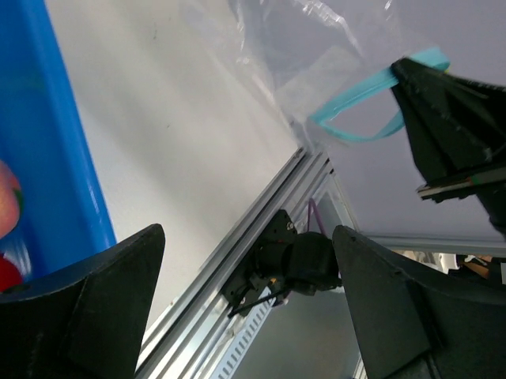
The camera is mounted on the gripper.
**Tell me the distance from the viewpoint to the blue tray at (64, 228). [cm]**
25.8 cm

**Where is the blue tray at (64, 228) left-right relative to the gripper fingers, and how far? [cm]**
15.8 cm left

